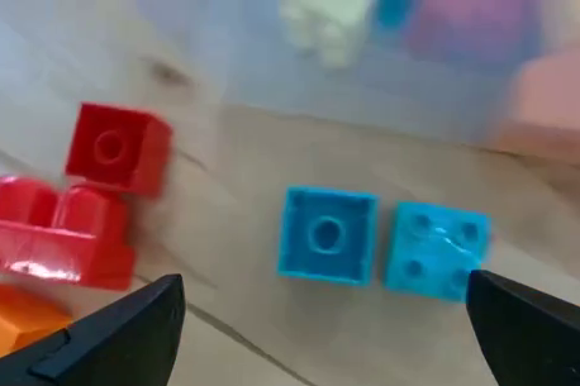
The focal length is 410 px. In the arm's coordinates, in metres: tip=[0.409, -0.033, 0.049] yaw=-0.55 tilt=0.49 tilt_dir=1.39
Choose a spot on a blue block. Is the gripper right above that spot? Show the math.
Blue block: pixel (328, 219)
Spot straight below the gripper: (350, 288)
Gap right in the picture: about -0.006 m
Gap up in the picture: about 0.025 m
Picture right, in the arm's axes = (cos(yaw), sin(yaw)) = (cos(-0.55), sin(-0.55)) = (0.853, -0.523)
Picture up, in the arm's axes = (-sin(yaw), cos(yaw)) = (0.523, 0.853)
Move = gap right * picture right + gap up * picture up = -0.006 * (0.853, -0.523) + 0.025 * (0.523, 0.853) = (0.008, 0.024) m
New position = tip + move = (0.409, -0.033) + (0.008, 0.024) = (0.417, -0.009) m
Distance to move = sqrt(0.008^2 + 0.024^2) = 0.025 m
Lined up (within 0.02 m)? 0.025 >= 0.02, so no
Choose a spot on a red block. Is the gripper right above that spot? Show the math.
Red block: pixel (43, 234)
Spot straight below the gripper: (350, 288)
Gap right in the picture: about -0.110 m
Gap up in the picture: about 0.019 m
Picture right, in the arm's axes = (cos(yaw), sin(yaw)) = (cos(-0.55), sin(-0.55)) = (0.853, -0.523)
Picture up, in the arm's axes = (-sin(yaw), cos(yaw)) = (0.523, 0.853)
Move = gap right * picture right + gap up * picture up = -0.110 * (0.853, -0.523) + 0.019 * (0.523, 0.853) = (-0.084, 0.074) m
New position = tip + move = (0.409, -0.033) + (-0.084, 0.074) = (0.325, 0.041) m
Distance to move = sqrt((-0.084)^2 + 0.074^2) = 0.112 m
Lined up (within 0.02 m)? 0.112 >= 0.02, so no
